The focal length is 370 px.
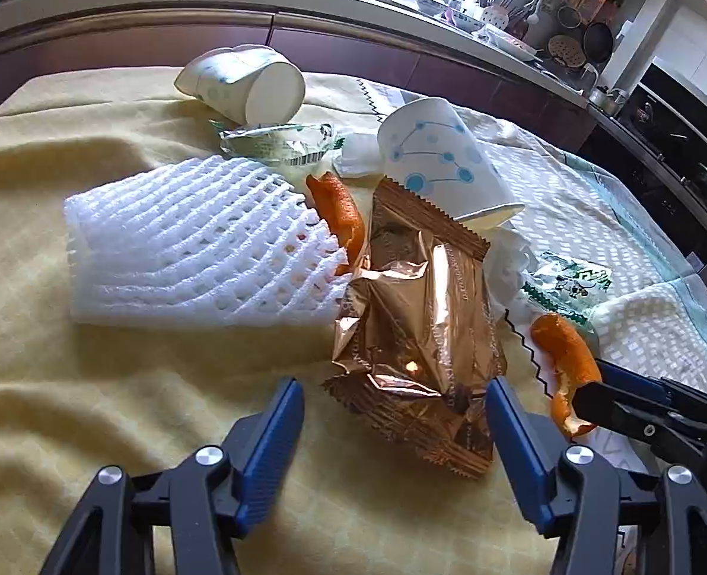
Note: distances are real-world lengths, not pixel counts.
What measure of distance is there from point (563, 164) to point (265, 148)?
18.30 inches

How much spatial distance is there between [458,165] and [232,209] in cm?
11.4

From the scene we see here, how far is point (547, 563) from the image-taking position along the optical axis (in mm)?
98

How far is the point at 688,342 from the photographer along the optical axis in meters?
0.265

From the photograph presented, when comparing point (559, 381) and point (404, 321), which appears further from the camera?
point (559, 381)

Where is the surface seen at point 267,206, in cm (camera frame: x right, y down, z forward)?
(-3.6, -3.3, 14.7)

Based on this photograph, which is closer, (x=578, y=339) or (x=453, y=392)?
(x=453, y=392)

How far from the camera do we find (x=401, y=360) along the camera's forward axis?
0.381ft

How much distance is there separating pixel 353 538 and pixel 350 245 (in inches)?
4.65

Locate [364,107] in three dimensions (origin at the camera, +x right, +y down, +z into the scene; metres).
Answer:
(0.007, -0.170, 0.318)

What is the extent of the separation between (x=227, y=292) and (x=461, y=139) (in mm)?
144

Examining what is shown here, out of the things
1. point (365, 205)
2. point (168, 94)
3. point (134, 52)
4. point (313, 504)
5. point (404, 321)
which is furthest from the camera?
point (134, 52)

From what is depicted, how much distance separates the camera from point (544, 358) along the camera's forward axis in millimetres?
177

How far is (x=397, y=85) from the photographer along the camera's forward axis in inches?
27.23

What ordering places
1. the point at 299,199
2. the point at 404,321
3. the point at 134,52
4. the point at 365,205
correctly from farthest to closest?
the point at 134,52, the point at 365,205, the point at 299,199, the point at 404,321

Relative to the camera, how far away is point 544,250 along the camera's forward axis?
25.9 cm

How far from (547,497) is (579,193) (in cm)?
46.2

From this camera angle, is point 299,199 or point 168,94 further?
point 168,94

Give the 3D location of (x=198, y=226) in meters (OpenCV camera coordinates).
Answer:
(-0.058, -0.022, 0.127)

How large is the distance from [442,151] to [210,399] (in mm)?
157

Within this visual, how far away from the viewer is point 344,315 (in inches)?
4.92

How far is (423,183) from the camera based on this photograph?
17.6 cm

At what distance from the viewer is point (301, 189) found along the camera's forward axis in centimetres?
19.9
